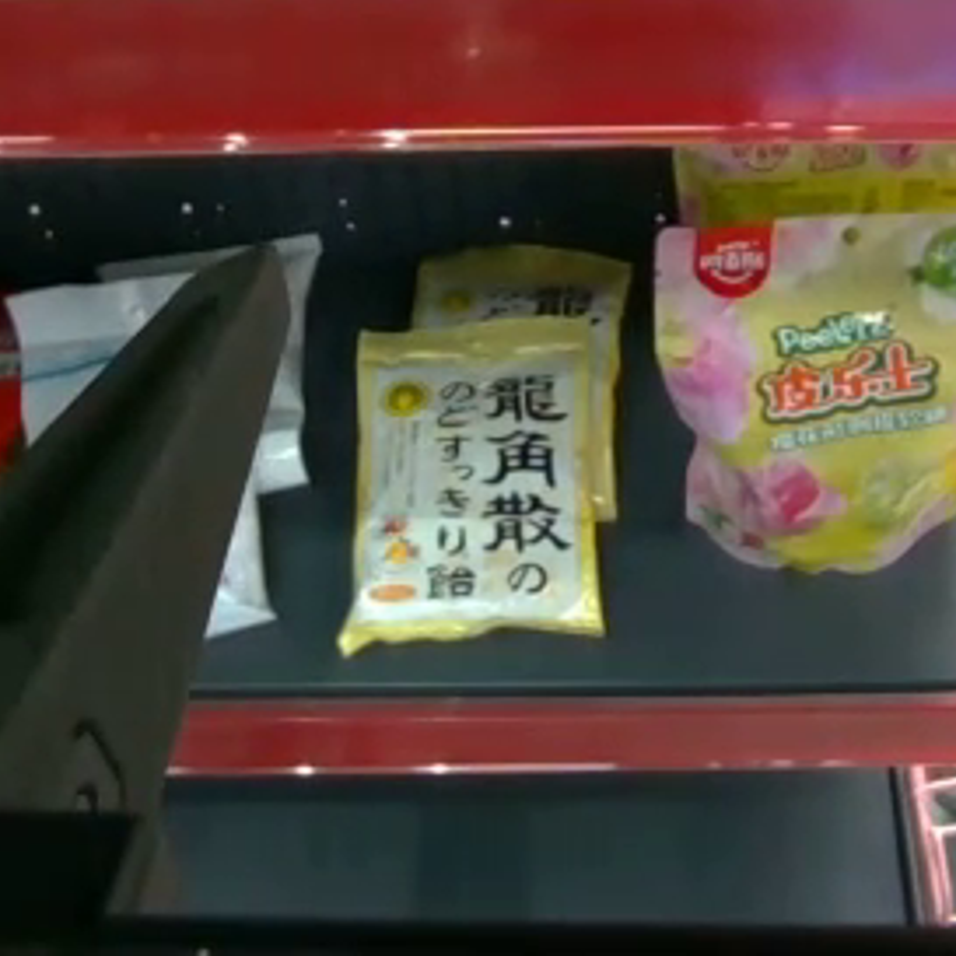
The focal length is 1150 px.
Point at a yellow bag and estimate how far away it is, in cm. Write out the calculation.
Location: (478, 541)
Edge pixels: (358, 490), (582, 479)
Size in the image = sqrt((582 - 358)^2 + (490 - 479)^2) = 224 px
Actual size ≈ 12.4 cm
Depth = focal length * actual size / size in the image = 1150 * 12.4 / 224 = 63.7 cm
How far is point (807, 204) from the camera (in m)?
0.592
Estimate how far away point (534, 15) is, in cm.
24.5
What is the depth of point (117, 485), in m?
0.087
